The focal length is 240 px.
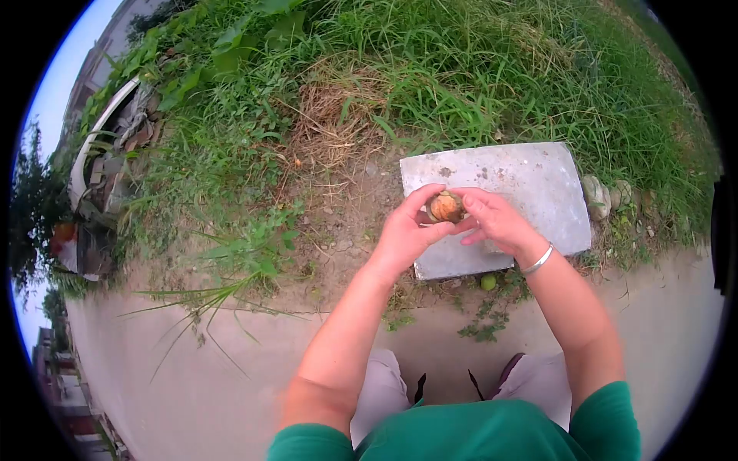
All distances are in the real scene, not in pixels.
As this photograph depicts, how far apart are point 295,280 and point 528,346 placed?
749 mm

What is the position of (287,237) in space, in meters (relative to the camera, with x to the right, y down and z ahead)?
(-0.205, 0.005, 0.568)

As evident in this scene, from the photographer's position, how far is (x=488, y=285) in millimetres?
566

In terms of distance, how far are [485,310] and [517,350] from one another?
0.583ft

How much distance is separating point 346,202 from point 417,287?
32.8cm

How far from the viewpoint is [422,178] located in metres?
0.47

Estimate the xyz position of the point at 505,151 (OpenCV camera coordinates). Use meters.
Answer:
(0.294, -0.182, 0.426)

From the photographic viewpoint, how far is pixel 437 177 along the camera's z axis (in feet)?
1.50

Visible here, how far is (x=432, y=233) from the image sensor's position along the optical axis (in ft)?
0.93

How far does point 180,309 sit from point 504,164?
135.3 centimetres

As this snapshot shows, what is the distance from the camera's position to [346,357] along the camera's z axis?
259 mm

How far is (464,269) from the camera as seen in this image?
425mm

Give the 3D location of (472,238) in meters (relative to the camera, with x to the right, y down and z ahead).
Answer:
(0.153, 0.004, 0.328)

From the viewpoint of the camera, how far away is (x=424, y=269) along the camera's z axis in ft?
1.46

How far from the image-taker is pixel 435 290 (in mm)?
623

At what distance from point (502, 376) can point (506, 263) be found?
380 mm

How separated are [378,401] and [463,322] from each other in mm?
383

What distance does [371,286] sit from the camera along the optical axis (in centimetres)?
27.9
